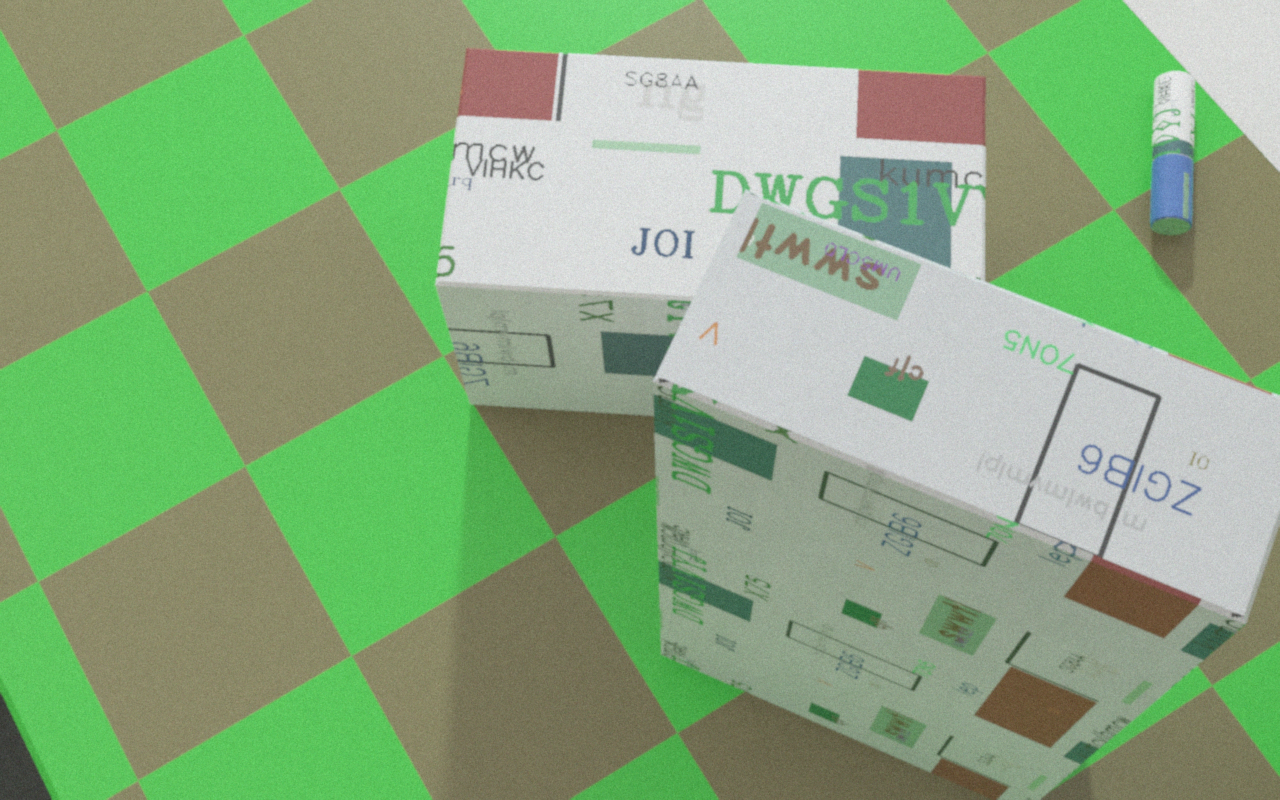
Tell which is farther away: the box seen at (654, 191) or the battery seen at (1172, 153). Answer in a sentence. The battery sits farther back.
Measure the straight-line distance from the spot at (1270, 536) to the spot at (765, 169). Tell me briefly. Somewhere around 0.169 m.
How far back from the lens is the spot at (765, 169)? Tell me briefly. 0.396 m or so.
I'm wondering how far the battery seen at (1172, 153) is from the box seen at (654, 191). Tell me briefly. Somewhere around 0.154 m.
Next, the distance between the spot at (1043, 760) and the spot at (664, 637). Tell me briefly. ~0.092 m
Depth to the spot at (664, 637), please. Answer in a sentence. The spot at (664, 637) sits about 0.411 m away.
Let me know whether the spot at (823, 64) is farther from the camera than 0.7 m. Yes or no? No
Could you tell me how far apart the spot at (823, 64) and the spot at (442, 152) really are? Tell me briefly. About 0.107 m, straight-line.
